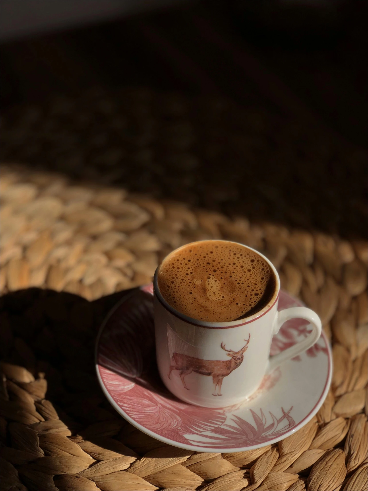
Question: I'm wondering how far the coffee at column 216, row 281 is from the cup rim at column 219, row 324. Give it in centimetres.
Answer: Roughly 3.2 cm.

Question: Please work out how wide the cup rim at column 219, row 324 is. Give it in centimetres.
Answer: Roughly 5.7 cm.

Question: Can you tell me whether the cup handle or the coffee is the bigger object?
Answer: The coffee.

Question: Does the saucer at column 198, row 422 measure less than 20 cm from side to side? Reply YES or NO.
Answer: YES.

